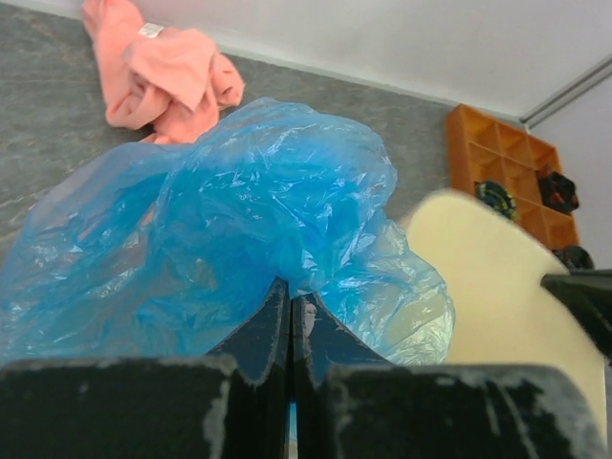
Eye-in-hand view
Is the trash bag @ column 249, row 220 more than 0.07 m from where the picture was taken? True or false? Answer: True.
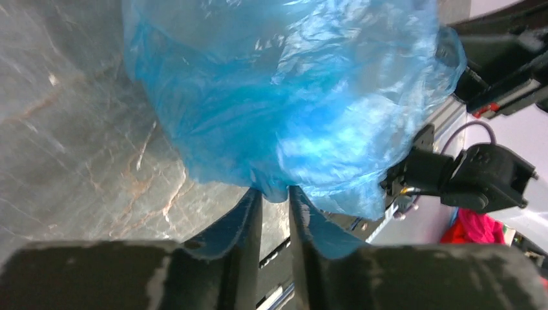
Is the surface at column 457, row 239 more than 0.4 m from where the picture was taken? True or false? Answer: True.
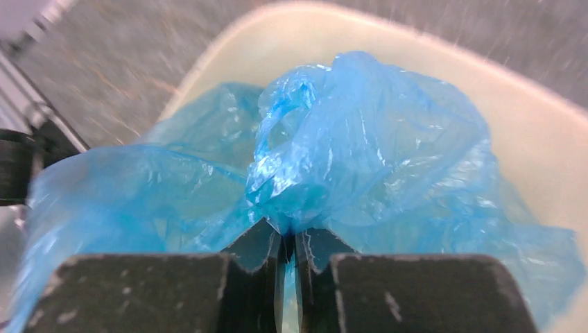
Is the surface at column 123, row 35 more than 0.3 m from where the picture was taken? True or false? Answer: True.
